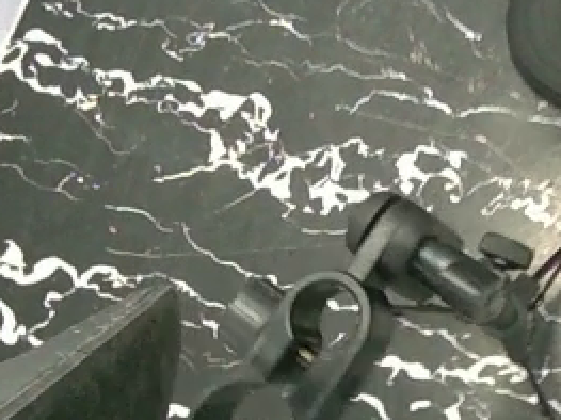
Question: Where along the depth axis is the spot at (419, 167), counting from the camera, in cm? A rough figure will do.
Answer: Roughly 51 cm from the viewpoint.

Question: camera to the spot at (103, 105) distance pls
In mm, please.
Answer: Maybe 598 mm.

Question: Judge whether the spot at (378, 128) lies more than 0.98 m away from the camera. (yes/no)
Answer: No.

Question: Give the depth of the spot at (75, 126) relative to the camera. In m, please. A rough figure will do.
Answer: The camera is 0.60 m from the spot at (75, 126).

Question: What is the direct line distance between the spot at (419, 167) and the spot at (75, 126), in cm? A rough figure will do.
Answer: Just about 25 cm.

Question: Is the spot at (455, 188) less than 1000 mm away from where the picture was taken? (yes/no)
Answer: Yes.

